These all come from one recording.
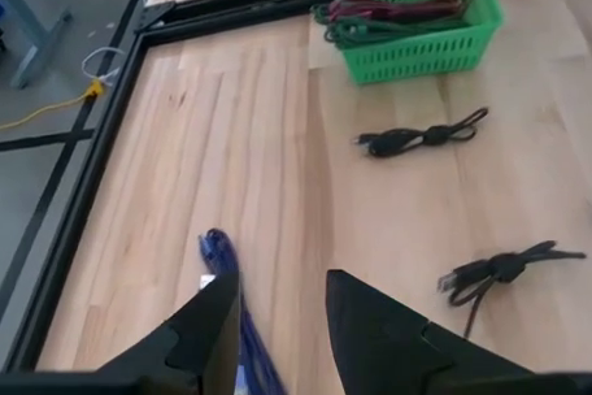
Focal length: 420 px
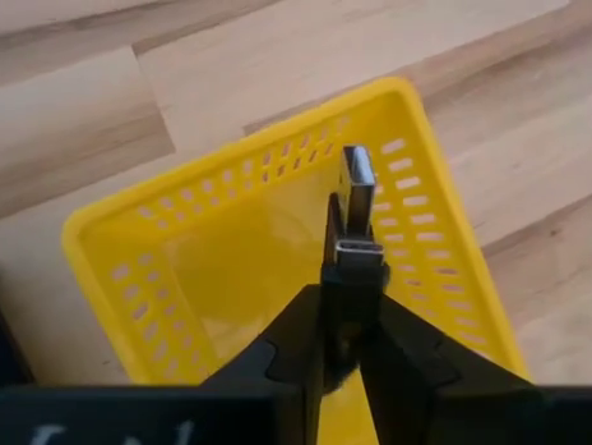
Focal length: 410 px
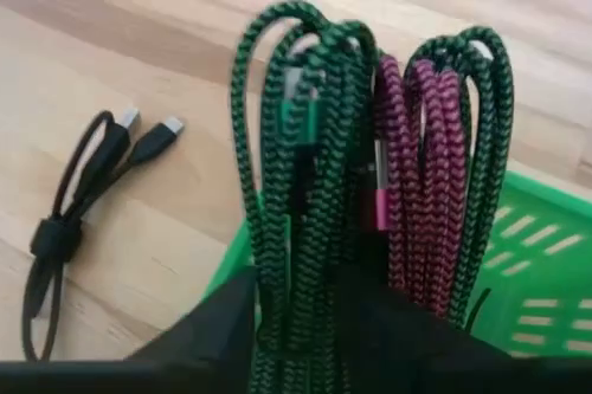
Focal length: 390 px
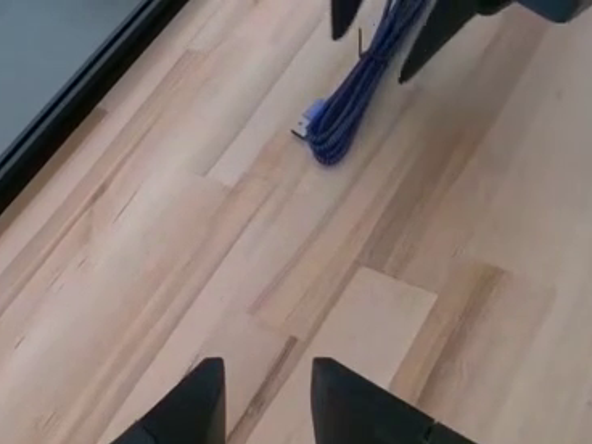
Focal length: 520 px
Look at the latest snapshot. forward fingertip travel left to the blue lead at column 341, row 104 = 24cm
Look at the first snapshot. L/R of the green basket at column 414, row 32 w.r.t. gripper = Right
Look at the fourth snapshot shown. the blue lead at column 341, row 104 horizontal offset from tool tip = 6cm to the right
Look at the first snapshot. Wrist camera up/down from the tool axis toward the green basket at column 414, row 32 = Up
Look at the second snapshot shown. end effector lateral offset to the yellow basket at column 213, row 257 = 5cm to the left
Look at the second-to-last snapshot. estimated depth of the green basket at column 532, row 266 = 14cm
